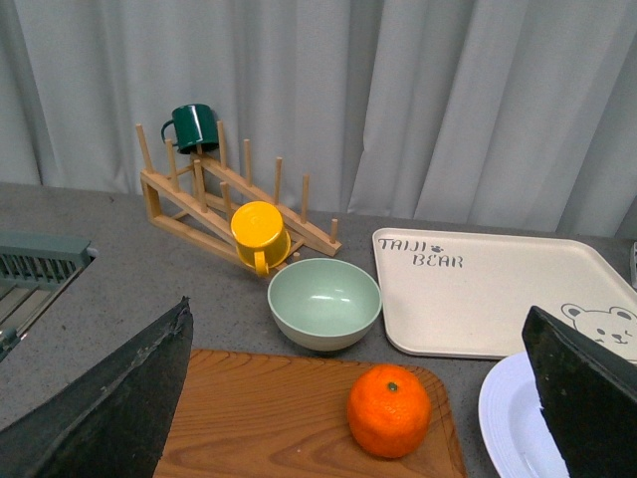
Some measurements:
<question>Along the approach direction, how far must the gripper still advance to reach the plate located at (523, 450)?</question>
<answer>143mm</answer>
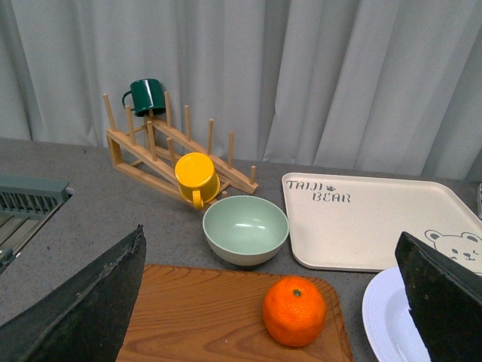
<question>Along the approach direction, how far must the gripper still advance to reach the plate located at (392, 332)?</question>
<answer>154mm</answer>
